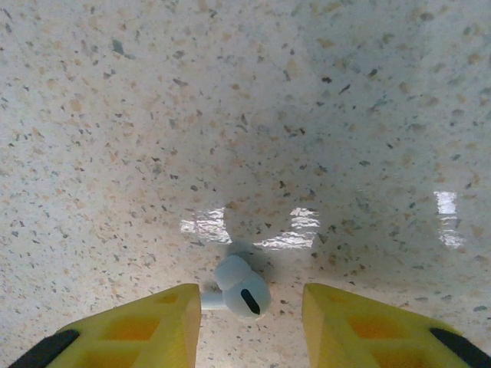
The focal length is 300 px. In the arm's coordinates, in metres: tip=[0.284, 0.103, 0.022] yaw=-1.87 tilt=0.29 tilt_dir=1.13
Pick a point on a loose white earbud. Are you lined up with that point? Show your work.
Loose white earbud: pixel (239, 290)
Going straight down, the gripper lands at: (255, 287)
Error right in the image ~ -0.005 m
Error up in the image ~ -0.001 m
Image right, in the arm's axes = (cos(yaw), sin(yaw)) = (cos(-1.87), sin(-1.87)) = (-0.295, -0.956)
Image up, in the arm's axes = (-sin(yaw), cos(yaw)) = (0.956, -0.295)
Move = error right * image right + error up * image up = -0.005 * (-0.295, -0.956) + (-0.001) * (0.956, -0.295) = (0.001, 0.005) m
Target = tip + move = (0.284, 0.103) + (0.001, 0.005) = (0.285, 0.108) m
Length of the move = sqrt(0.001**2 + 0.005**2) = 0.005 m
Lined up (within 0.02 m)? 0.005 < 0.02, so yes
